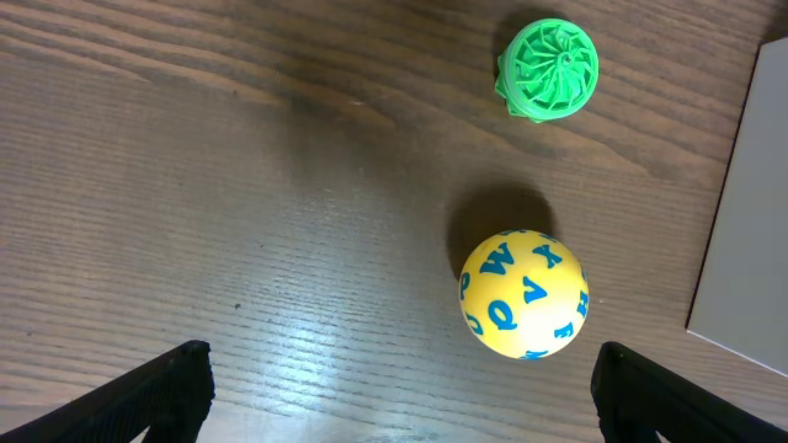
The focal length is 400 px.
Should an alarm that triggers when the yellow ball near (523, 284) is left of the gripper in the camera view stay silent?
Answer: yes
If we cropped this photo down to only its right half, would the green toy near (548, 62) still be in it?
Answer: yes
As seen from the camera, a string stretched from the yellow ball near (523, 284) to the gripper would run in which direction, left or right?
Answer: left
